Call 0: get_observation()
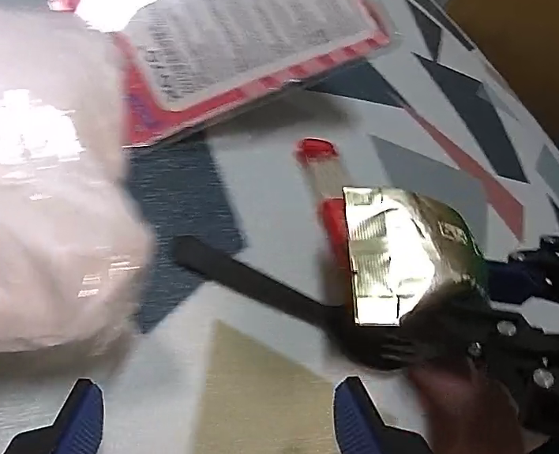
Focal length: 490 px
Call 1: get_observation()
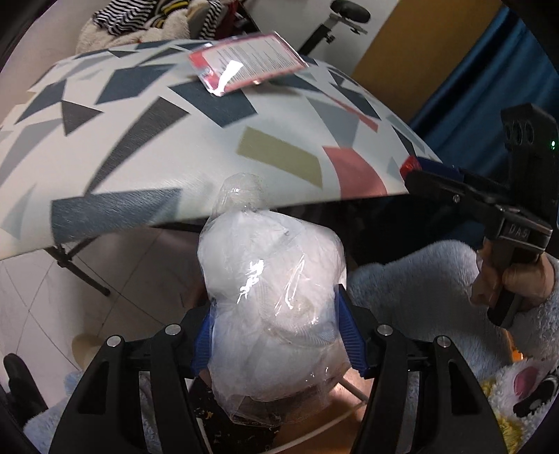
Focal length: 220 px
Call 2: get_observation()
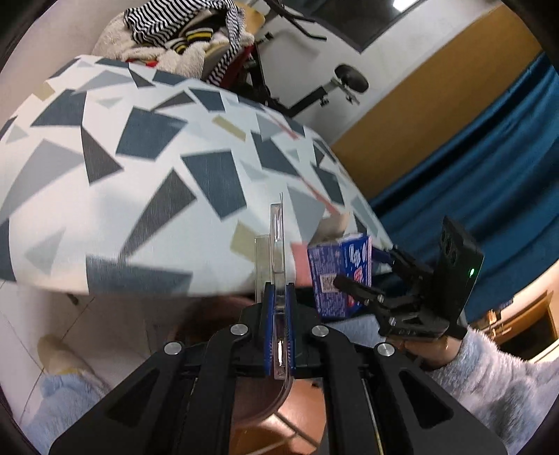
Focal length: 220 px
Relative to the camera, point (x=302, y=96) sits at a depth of 120 cm.
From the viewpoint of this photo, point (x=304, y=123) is 131 cm away.
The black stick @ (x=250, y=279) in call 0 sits 18 cm from the camera.
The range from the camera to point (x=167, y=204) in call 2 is 24 cm.
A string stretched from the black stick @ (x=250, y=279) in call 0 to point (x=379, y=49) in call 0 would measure 15 cm.
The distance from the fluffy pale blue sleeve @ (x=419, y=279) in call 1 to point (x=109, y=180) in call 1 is 41 cm.
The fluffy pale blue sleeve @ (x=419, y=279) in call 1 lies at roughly 29 cm from the camera.
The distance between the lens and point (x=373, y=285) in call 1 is 38 cm.
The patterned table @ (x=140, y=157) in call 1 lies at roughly 14 cm from the camera.
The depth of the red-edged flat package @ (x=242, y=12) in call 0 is 21 cm.
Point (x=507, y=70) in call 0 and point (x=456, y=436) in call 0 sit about 67 cm from each other.
